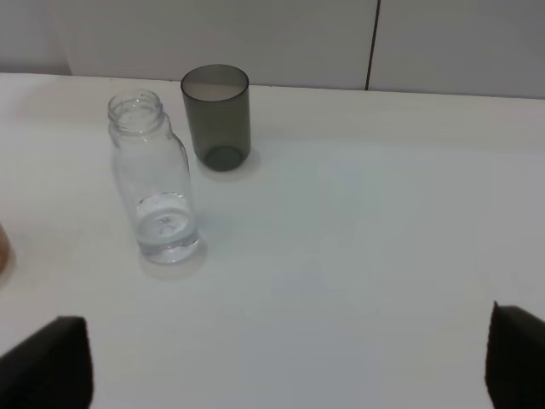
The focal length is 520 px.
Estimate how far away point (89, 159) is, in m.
0.557
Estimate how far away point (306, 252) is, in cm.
46.8
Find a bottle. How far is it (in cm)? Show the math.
Location: (157, 178)
Opposite edges: (116, 184), (189, 170)
Size in pixels = √((189 - 116)² + (184 - 170)²) = 74 px
Actual size ≈ 5.6 cm
Distance = focal length × actual size / size in pixels = 520 × 5.6 / 74 = 39.4 cm
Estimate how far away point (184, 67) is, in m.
0.669
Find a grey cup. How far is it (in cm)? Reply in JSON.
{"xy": [218, 114], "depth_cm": 49.0}
